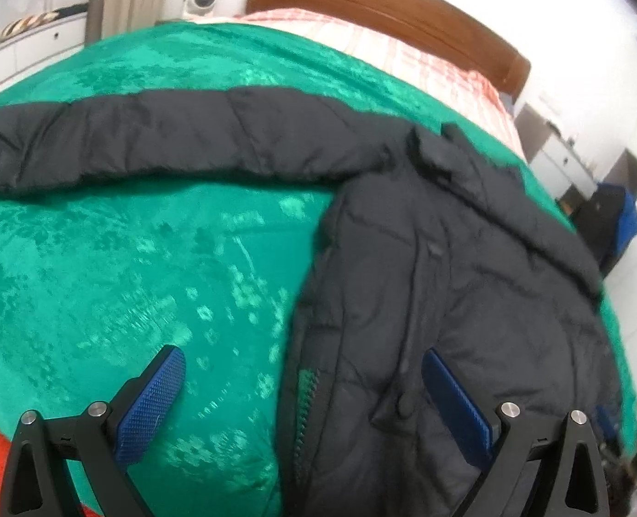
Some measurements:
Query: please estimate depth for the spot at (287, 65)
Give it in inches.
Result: 19.0 in or so.
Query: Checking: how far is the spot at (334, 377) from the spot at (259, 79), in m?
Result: About 0.441 m apart.
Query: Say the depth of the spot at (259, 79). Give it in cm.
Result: That's 38.6 cm.
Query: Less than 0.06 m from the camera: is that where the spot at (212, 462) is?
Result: No
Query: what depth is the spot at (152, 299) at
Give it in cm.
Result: Somewhere near 14.2 cm.
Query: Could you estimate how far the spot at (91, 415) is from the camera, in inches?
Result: 2.0 in from the camera.
